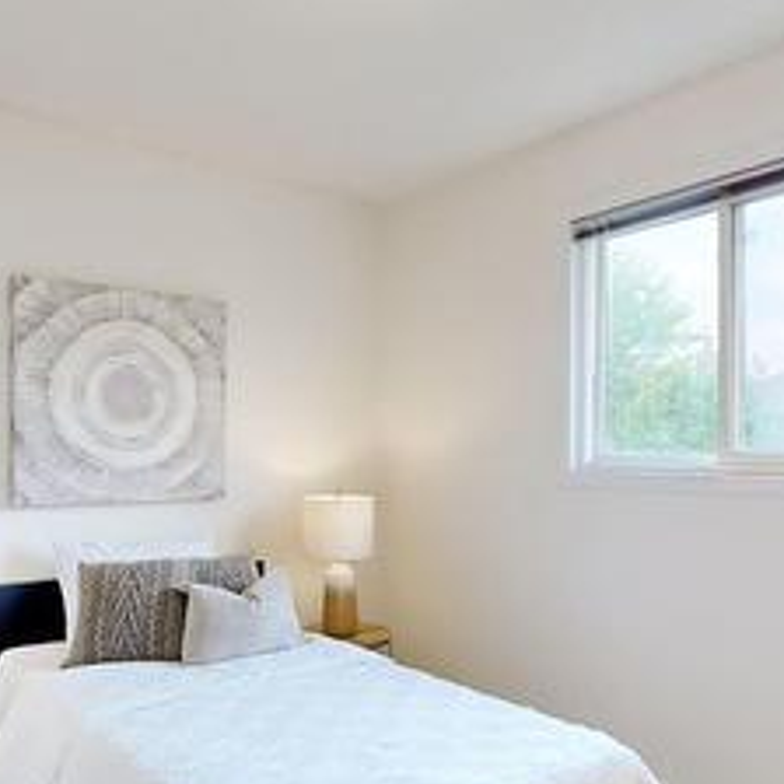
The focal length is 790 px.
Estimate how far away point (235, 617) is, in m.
2.490
